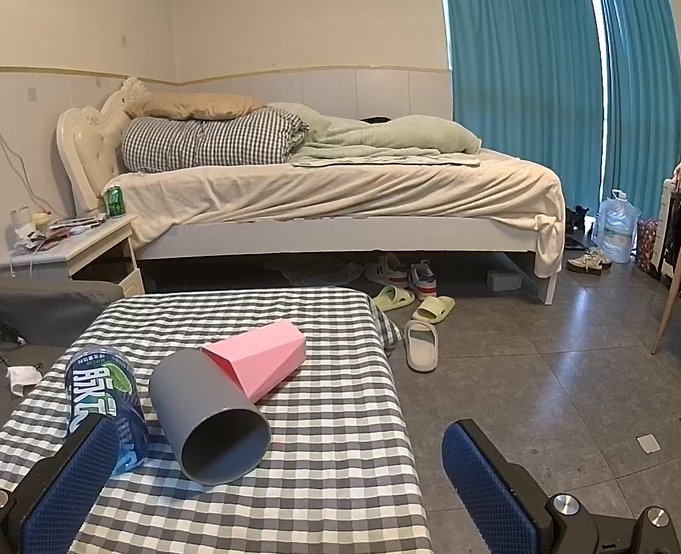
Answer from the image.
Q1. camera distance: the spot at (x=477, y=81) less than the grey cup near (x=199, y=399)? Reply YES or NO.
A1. NO

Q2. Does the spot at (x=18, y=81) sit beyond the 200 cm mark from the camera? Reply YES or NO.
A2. NO

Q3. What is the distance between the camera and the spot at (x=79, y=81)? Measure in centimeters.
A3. The depth is 139.1 cm.

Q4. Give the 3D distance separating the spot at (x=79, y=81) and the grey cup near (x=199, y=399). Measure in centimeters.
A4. Approximately 191.9 cm.

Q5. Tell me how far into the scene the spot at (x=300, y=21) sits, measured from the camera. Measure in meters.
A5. About 2.470 m.

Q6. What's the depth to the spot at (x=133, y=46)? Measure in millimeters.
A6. That's 1869 mm.

